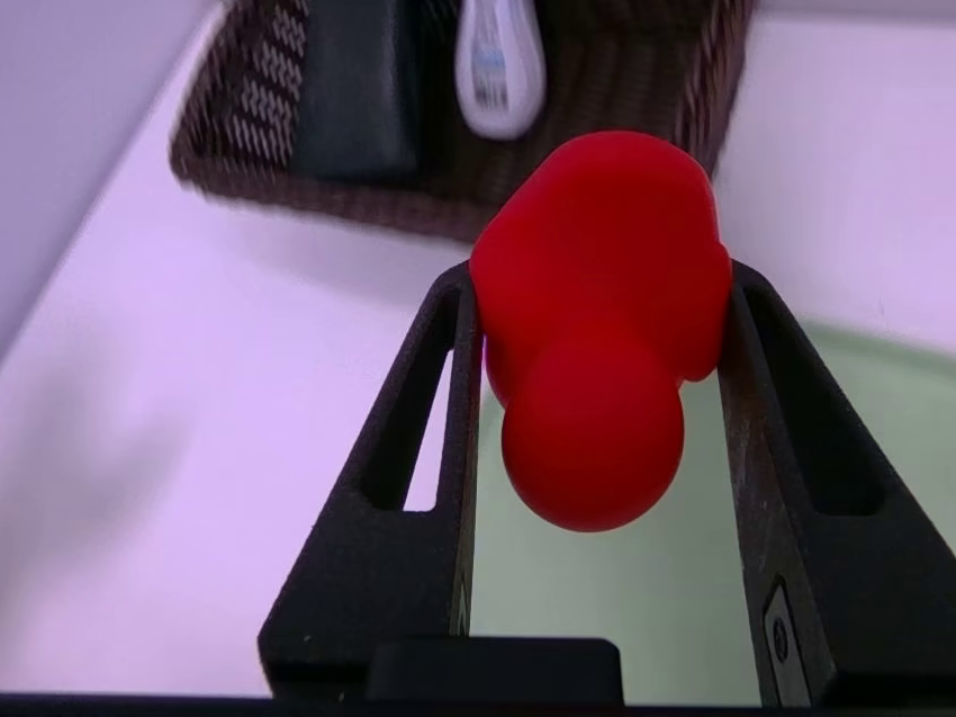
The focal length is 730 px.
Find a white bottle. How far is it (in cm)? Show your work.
Position in the image: (502, 17)
Edge pixels: (460, 23), (536, 22)
Size in the image = √((536 − 460)² + (23 − 22)²) = 76 px
Real size ≈ 3.8 cm
Depth = focal length × real size ÷ size in the image = 730 × 3.8 ÷ 76 = 36.5 cm
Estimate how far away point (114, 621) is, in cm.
41.4
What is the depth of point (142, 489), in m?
0.444
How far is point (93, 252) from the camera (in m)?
0.560
